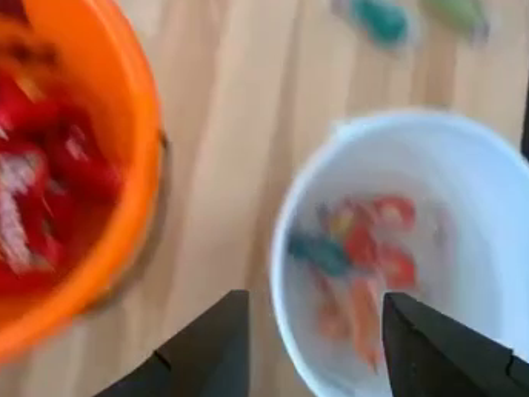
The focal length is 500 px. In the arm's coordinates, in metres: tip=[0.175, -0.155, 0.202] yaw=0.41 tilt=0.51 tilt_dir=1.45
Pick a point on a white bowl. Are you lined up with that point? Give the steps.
White bowl: pixel (423, 270)
Going straight down, the gripper lands at: (200, 286)
Gap right in the image ≈ 0.127 m
Gap up in the image ≈ 0.009 m
Image right, in the arm's axes = (cos(yaw), sin(yaw)) = (cos(0.41), sin(0.41)) = (0.917, 0.399)
Image up, in the arm's axes = (-sin(yaw), cos(yaw)) = (-0.399, 0.917)
Move = gap right * image right + gap up * image up = 0.127 * (0.917, 0.399) + 0.009 * (-0.399, 0.917) = (0.113, 0.059) m
New position = tip + move = (0.175, -0.155) + (0.113, 0.059) = (0.288, -0.096) m
Distance to move = sqrt(0.113^2 + 0.059^2) = 0.127 m
Lined up (within 0.02 m)? 0.127 >= 0.02, so no
